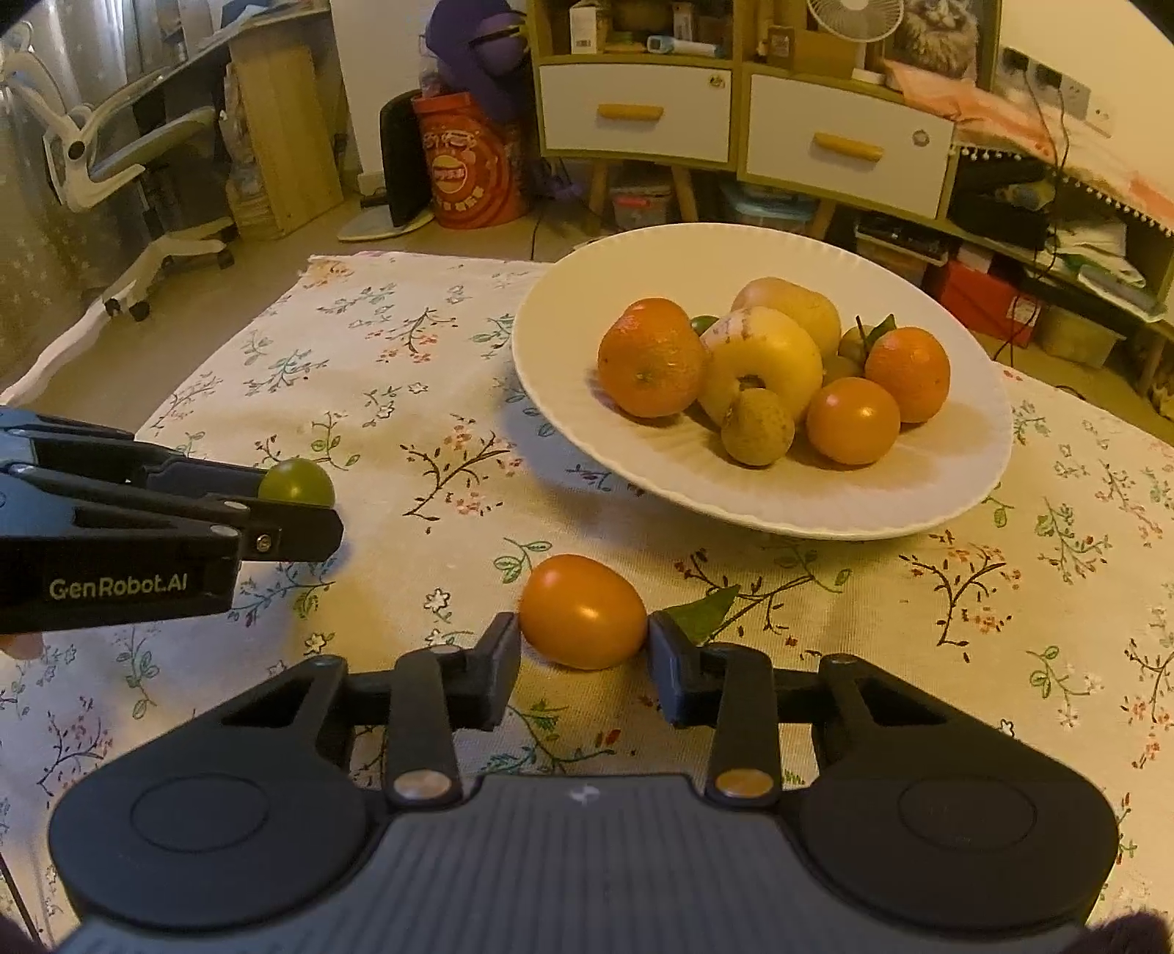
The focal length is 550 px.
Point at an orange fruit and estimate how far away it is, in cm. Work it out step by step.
Position in the image: (650, 365)
Endpoints: (615, 322), (693, 400)
Size in the image = sqrt((693 - 615)^2 + (400 - 322)^2) = 110 px
Actual size: about 3.8 cm
Distance from the camera = focal length * actual size / size in the image = 550 * 3.8 / 110 = 19.0 cm
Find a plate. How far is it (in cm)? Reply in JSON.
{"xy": [943, 465], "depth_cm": 16.6}
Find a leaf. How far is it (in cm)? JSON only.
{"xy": [698, 617], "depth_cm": 17.0}
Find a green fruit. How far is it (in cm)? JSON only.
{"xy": [291, 481], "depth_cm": 16.2}
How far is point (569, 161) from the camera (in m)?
0.999
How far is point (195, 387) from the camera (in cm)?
26.8
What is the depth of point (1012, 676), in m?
0.137
